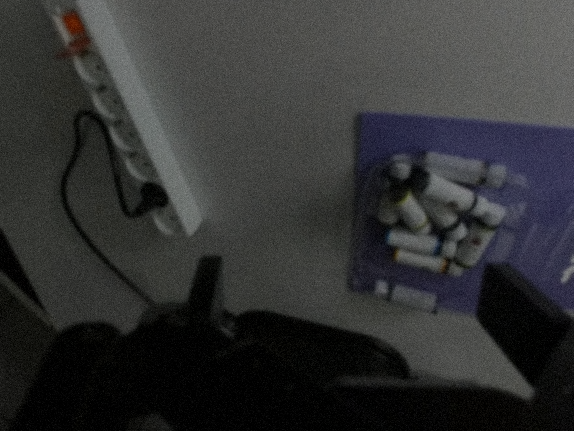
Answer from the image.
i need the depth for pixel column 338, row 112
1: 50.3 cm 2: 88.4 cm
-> 1
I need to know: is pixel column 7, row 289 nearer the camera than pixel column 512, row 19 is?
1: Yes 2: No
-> 2
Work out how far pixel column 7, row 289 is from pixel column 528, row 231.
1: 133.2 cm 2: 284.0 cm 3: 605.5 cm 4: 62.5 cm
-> 1
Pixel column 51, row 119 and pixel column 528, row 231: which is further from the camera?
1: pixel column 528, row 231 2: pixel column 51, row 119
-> 2
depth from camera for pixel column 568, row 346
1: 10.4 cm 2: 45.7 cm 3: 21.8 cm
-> 1
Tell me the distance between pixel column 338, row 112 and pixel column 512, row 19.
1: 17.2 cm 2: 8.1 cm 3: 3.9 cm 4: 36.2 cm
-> 1
